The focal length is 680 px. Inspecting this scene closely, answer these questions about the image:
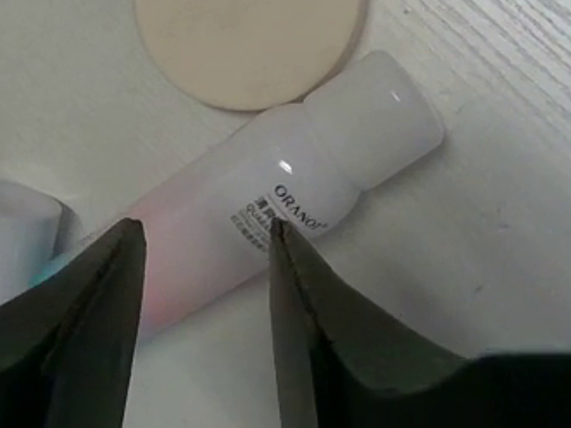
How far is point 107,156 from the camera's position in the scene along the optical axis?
10.77 inches

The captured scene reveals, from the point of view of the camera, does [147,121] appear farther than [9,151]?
No

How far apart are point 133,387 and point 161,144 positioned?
104 millimetres

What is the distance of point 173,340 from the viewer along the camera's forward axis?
0.28 metres

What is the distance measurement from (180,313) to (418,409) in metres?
0.20

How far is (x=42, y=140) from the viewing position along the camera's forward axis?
28.2cm

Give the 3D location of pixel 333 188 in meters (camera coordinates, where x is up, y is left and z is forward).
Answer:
(0.008, -0.015, 0.212)

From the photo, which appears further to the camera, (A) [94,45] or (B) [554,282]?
(A) [94,45]

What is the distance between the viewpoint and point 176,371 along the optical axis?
0.28 meters

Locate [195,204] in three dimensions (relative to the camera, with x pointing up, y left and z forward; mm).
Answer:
(3, 29, 220)

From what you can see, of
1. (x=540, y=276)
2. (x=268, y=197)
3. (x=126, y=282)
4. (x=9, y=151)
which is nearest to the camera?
(x=126, y=282)

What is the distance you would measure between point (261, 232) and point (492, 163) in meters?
0.08

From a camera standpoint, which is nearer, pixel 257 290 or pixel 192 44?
pixel 192 44

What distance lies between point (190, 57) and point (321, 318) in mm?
171

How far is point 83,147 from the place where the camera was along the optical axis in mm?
276

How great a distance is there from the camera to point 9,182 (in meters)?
0.29

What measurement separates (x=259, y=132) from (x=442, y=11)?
0.07 m

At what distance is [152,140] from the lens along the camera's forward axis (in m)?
0.27

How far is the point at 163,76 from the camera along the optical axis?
26.1 cm

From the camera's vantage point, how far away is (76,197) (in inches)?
11.09

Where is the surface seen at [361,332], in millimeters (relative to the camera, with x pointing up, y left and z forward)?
(-15, -10, 89)

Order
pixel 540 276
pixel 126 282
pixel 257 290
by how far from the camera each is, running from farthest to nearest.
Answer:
pixel 257 290, pixel 540 276, pixel 126 282
